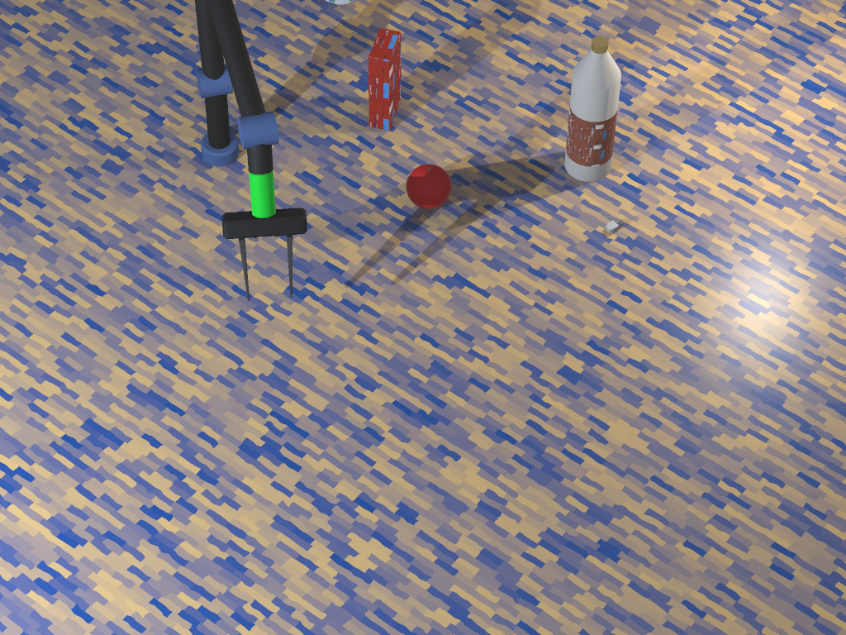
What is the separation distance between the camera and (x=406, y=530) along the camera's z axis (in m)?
3.577

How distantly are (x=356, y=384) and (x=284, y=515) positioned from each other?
30.0 cm

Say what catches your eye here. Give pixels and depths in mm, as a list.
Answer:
- plug (614,226): 4008 mm
- box (384,78): 4082 mm

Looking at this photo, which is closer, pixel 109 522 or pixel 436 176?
pixel 109 522

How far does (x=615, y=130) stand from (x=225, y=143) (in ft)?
2.376

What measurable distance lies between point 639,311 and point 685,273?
12.8cm

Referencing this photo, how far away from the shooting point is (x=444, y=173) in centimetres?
401.6

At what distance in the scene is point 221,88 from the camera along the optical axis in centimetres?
397.2

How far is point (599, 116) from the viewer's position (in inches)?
156.40

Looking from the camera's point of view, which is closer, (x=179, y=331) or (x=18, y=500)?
(x=18, y=500)

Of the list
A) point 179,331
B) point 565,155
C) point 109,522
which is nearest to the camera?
point 109,522

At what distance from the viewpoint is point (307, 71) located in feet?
14.063

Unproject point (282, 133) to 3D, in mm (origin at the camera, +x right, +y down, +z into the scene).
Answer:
(-267, -350, 4173)

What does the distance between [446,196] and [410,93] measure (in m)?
0.323

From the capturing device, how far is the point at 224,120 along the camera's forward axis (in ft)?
13.270

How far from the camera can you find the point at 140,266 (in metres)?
3.946

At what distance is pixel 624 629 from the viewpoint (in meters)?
3.458

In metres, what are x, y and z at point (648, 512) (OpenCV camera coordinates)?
(0.372, 0.320, 3.607)
